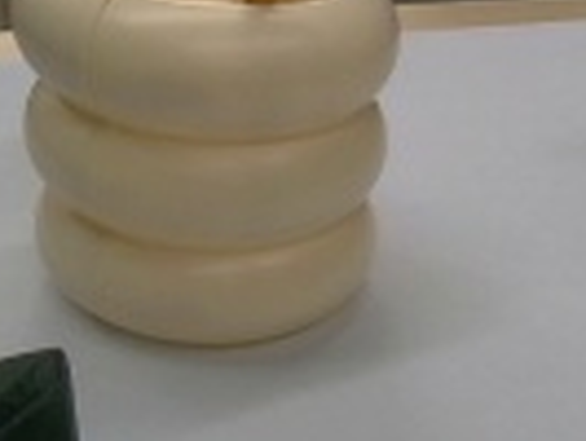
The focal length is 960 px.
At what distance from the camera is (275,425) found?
0.253m

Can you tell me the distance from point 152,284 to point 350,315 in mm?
65

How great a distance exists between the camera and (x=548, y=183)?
1.276 ft

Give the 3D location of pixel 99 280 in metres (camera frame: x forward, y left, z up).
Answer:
(0.276, 0.052, -0.017)

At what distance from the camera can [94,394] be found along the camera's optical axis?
10.30 inches

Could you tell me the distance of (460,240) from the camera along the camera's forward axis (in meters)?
0.344

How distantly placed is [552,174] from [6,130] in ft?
0.721

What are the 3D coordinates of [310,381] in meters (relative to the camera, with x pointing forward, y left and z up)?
(0.270, -0.006, -0.046)

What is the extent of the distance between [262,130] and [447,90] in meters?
0.244

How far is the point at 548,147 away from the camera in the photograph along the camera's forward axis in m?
0.421

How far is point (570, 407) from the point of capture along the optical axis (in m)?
0.263

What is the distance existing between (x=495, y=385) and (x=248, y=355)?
0.072 m

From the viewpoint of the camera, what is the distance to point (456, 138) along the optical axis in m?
0.420

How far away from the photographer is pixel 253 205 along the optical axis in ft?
0.837

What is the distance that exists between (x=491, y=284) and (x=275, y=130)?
0.363 feet

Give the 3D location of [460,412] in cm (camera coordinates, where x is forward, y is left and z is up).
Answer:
(26.1, -4.7, -5.4)

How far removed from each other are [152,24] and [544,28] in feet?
1.263

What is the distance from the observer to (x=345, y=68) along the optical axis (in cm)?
25.1
